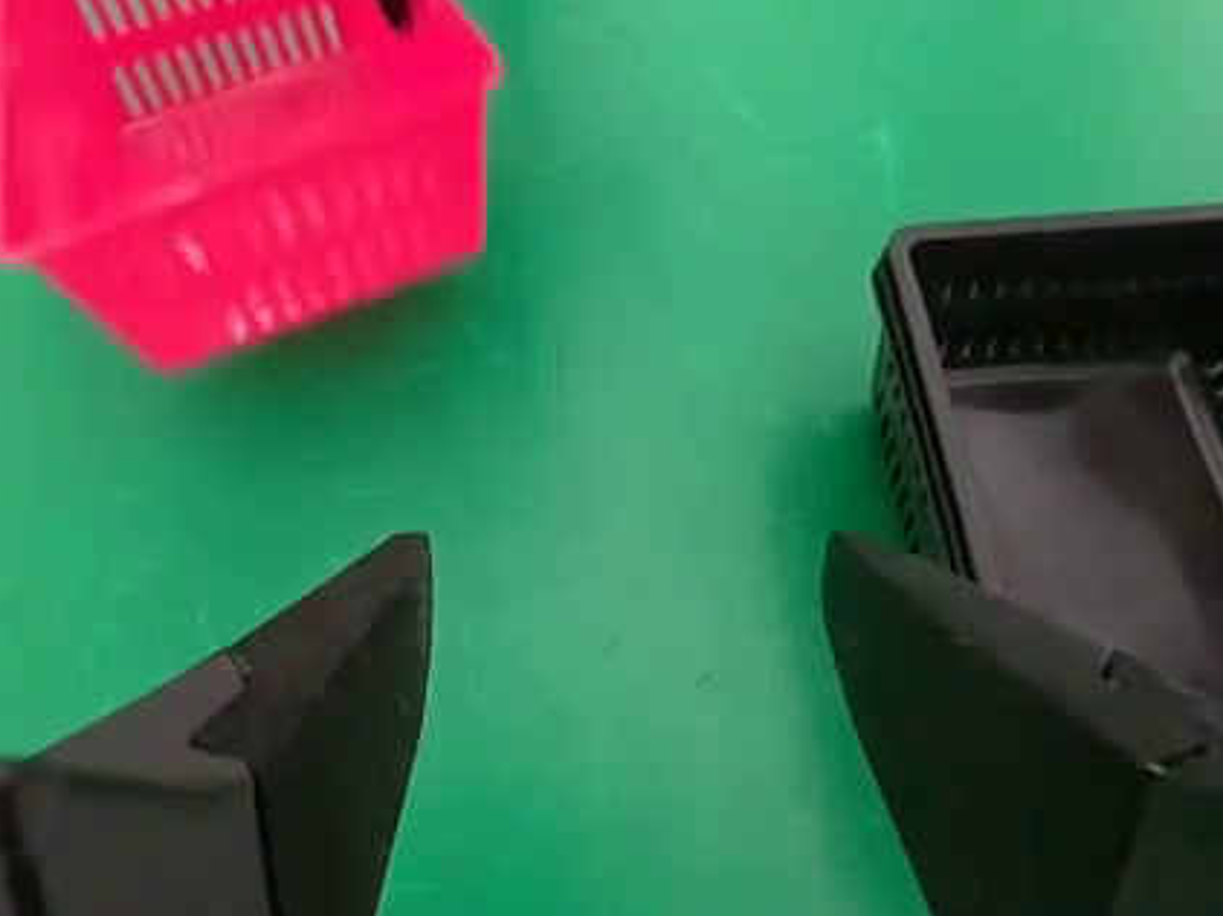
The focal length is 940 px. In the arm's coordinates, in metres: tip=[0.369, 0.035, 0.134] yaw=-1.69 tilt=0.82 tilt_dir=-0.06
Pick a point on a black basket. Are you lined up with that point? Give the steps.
Black basket: at (1166, 407)
Going straight down, the gripper lands at: (614, 730)
Error right in the image ≈ 0.157 m
Error up in the image ≈ 0.084 m
Image right, in the arm's axes = (cos(yaw), sin(yaw)) = (cos(-1.69), sin(-1.69)) = (-0.119, -0.993)
Image up, in the arm's axes = (-sin(yaw), cos(yaw)) = (0.993, -0.119)
Move = error right · image right + error up · image up = 0.157 · (-0.119, -0.993) + 0.084 · (0.993, -0.119) = (0.065, -0.166) m
Goal = tip + move = (0.369, 0.035) + (0.065, -0.166) = (0.434, -0.131) m
Length of the move = √(0.065² + (-0.166)²) = 0.178 m
Lined up (within 0.02 m)? 0.178 ≥ 0.02, so no
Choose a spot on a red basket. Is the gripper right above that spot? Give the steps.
Red basket: at (233, 131)
Going straight down, the gripper lands at: (614, 730)
Error right in the image ≈ -0.112 m
Error up in the image ≈ 0.171 m
Image right, in the arm's axes = (cos(yaw), sin(yaw)) = (cos(-1.69), sin(-1.69)) = (-0.119, -0.993)
Image up, in the arm's axes = (-sin(yaw), cos(yaw)) = (0.993, -0.119)
Move = error right · image right + error up · image up = -0.112 · (-0.119, -0.993) + 0.171 · (0.993, -0.119) = (0.183, 0.091) m
Goal = tip + move = (0.369, 0.035) + (0.183, 0.091) = (0.552, 0.126) m
Length of the move = √(0.183² + 0.091²) = 0.204 m
Lined up (within 0.02 m)? 0.204 ≥ 0.02, so no
